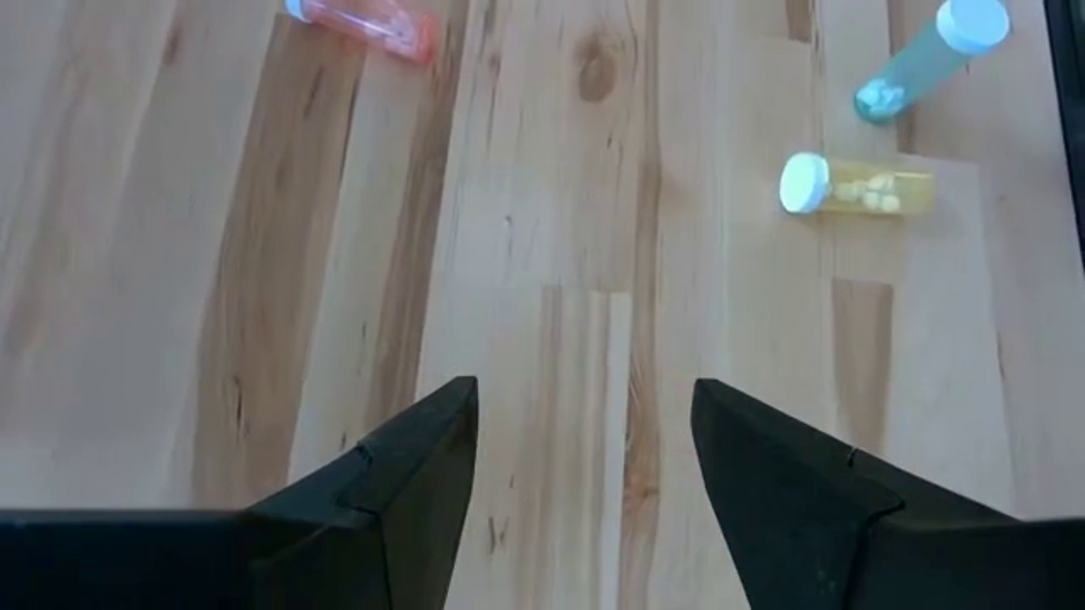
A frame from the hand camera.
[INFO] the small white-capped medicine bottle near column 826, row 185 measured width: 2.2 cm
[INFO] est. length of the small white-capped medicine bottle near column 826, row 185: 6.9 cm
